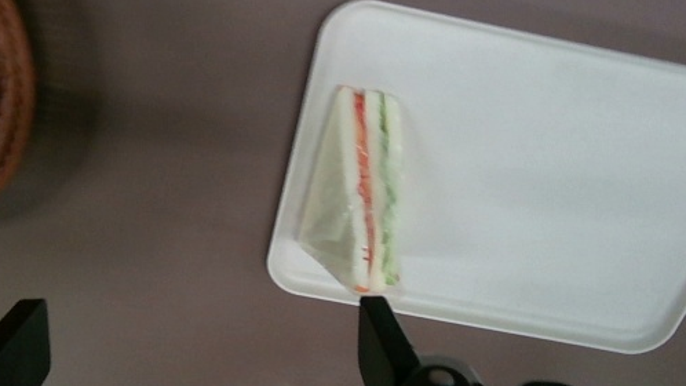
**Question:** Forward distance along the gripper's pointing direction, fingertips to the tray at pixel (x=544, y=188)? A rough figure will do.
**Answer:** 0.27 metres

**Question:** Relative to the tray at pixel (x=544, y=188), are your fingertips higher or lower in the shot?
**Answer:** lower

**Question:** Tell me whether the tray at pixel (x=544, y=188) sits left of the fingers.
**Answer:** no

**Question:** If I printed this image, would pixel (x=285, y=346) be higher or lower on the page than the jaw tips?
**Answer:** lower

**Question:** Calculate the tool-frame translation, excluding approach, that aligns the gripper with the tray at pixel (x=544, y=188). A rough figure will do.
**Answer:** 0.24 metres right, then 0.04 metres down

